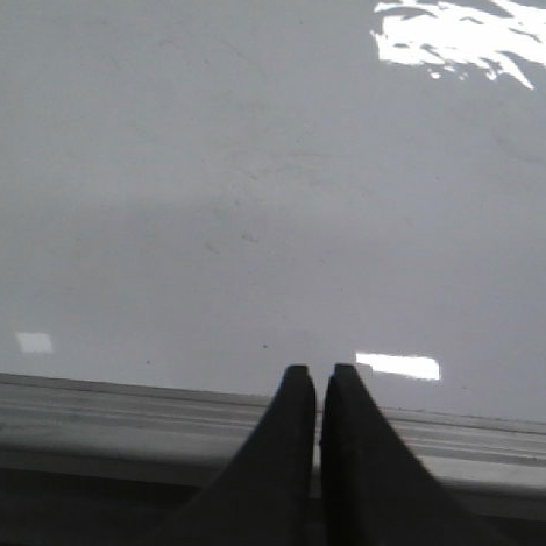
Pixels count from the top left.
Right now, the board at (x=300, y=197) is 0.10 m from the gripper tips.
